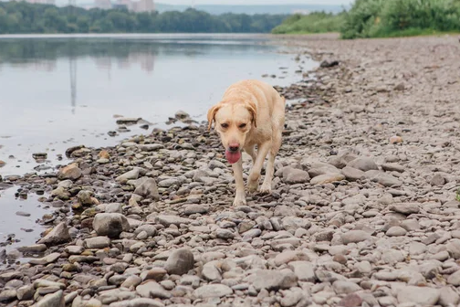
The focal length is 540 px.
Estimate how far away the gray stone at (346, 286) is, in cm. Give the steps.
Opposite edges: (332, 287), (361, 287)
Actual span ≈ 20.8 cm
Span in pixels = 361 - 332 = 29 px
Depth = focal length × actual span / span in pixels = 540 × 20.8 / 29 = 387.3 cm
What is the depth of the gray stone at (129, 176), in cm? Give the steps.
Opposite edges: (116, 181), (140, 169)
Actual span ≈ 40.6 cm
Span in pixels = √((140 - 116)² + (181 - 169)²) = 27 px
Depth = focal length × actual span / span in pixels = 540 × 40.6 / 27 = 812.0 cm
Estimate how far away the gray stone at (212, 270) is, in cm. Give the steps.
Opposite edges: (201, 271), (221, 270)
Actual span ≈ 17.0 cm
Span in pixels = √((221 - 201)² + (271 - 270)²) = 20 px
Depth = focal length × actual span / span in pixels = 540 × 17.0 / 20 = 459.0 cm
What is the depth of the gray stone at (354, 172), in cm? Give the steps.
Opposite edges: (341, 170), (364, 178)
Actual span ≈ 32.6 cm
Span in pixels = √((364 - 341)² + (178 - 170)²) = 24 px
Depth = focal length × actual span / span in pixels = 540 × 32.6 / 24 = 733.5 cm
